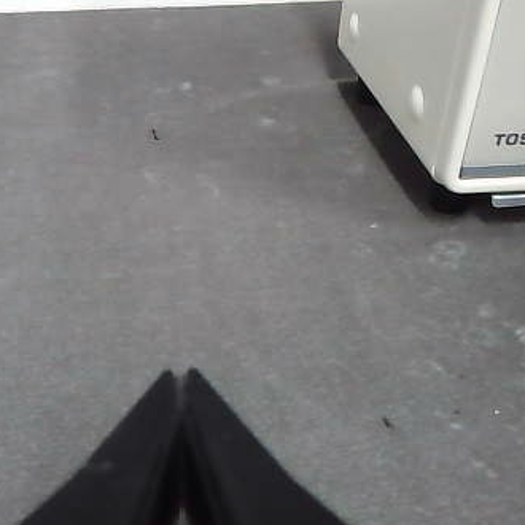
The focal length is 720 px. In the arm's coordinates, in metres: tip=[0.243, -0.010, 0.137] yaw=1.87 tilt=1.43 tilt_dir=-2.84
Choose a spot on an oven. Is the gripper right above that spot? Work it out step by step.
Oven: at (521, 10)
Going straight down, the gripper lands: below the image
Offset right in the image ≈ 0.145 m
Offset up in the image ≈ 0.220 m
Image right, in the arm's axes = (cos(yaw), sin(yaw)) = (cos(1.87), sin(1.87)) = (-0.295, 0.956)
Image up, in the arm's axes = (-sin(yaw), cos(yaw)) = (-0.956, -0.295)
Move = offset right × image right + offset up × image up = 0.145 × (-0.295, 0.956) + 0.220 × (-0.956, -0.295) = (-0.253, 0.074) m
New position = tip + move = (0.243, -0.010) + (-0.253, 0.074) = (-0.010, 0.064) m
Length of the move = √((-0.253)² + 0.074²) = 0.264 m
Lined up (within 0.02 m)? 0.264 ≥ 0.02, so no
